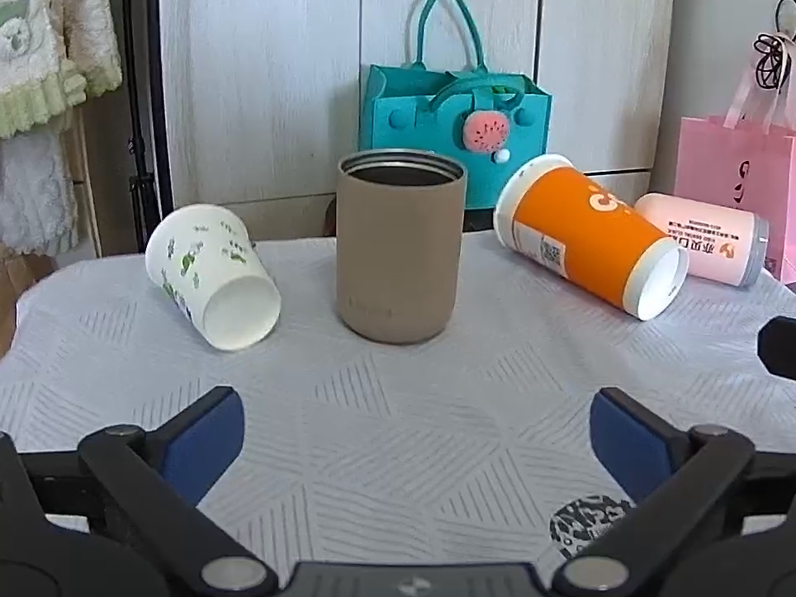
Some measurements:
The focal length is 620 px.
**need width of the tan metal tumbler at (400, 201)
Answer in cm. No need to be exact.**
7 cm

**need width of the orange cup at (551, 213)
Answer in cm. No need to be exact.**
7 cm

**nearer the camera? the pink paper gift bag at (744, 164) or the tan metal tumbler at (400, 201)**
the tan metal tumbler

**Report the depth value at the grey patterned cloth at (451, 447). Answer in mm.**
294 mm

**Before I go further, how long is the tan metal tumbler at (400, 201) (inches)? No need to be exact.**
5 in

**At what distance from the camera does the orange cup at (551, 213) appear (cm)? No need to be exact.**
44 cm

